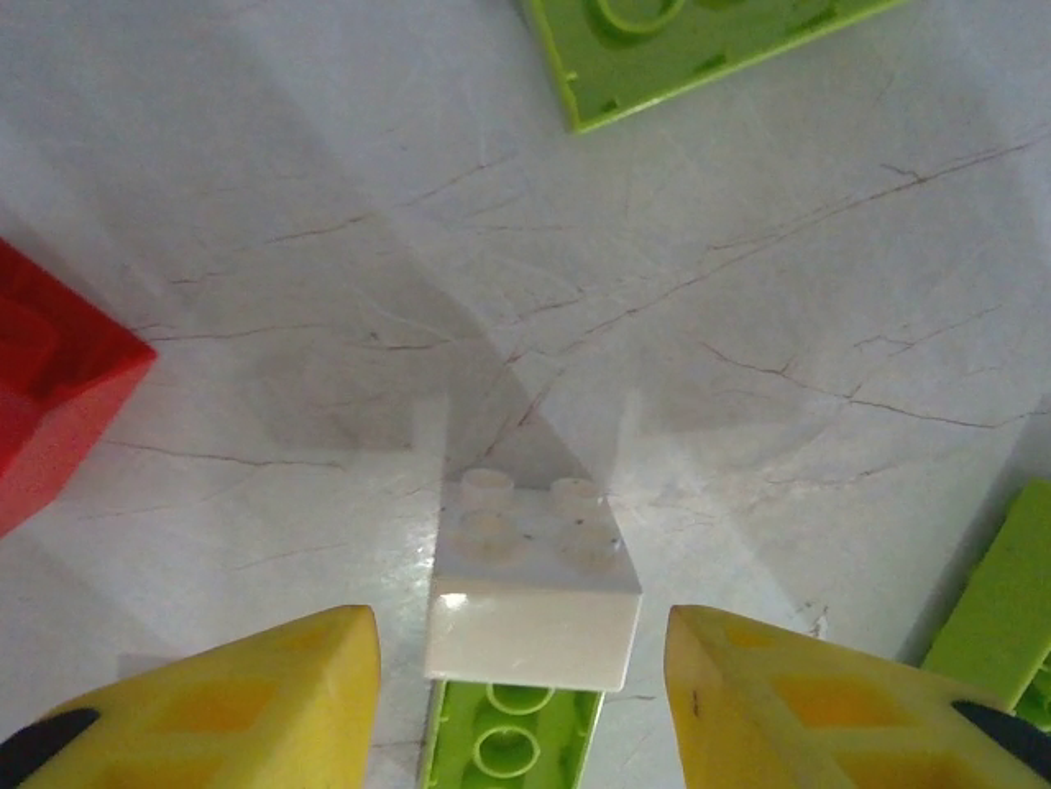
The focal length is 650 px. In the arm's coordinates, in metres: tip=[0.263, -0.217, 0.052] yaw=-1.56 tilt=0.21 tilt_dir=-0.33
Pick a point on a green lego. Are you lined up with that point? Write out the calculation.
Green lego: at (495, 735)
Spot straight below the gripper: (519, 627)
Gap right in the image ≈ -0.003 m
Gap up in the image ≈ -0.041 m
Image right, in the arm's axes = (cos(yaw), sin(yaw)) = (cos(-1.56), sin(-1.56)) = (0.011, -1.000)
Image up, in the arm's axes = (-sin(yaw), cos(yaw)) = (1.000, 0.011)
Move = gap right × image right + gap up × image up = -0.003 × (0.011, -1.000) + (-0.041) × (1.000, 0.011) = (-0.041, 0.003) m
Goal = tip + move = (0.263, -0.217) + (-0.041, 0.003) = (0.222, -0.214) m
Length of the move = √((-0.041)² + 0.003²) = 0.041 m
Lined up (within 0.02 m)? 0.041 ≥ 0.02, so no
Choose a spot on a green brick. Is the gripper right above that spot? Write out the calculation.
Green brick: at (994, 641)
Spot straight below the gripper: (519, 627)
Gap right in the image ≈ 0.091 m
Gap up in the image ≈ -0.019 m
Image right, in the arm's axes = (cos(yaw), sin(yaw)) = (cos(-1.56), sin(-1.56)) = (0.011, -1.000)
Image up, in the arm's axes = (-sin(yaw), cos(yaw)) = (1.000, 0.011)
Move = gap right × image right + gap up × image up = 0.091 × (0.011, -1.000) + (-0.019) × (1.000, 0.011) = (-0.018, -0.091) m
Goal = tip + move = (0.263, -0.217) + (-0.018, -0.091) = (0.245, -0.308) m
Length of the move = √((-0.018)² + (-0.091)²) = 0.093 m
Lined up (within 0.02 m)? 0.093 ≥ 0.02, so no
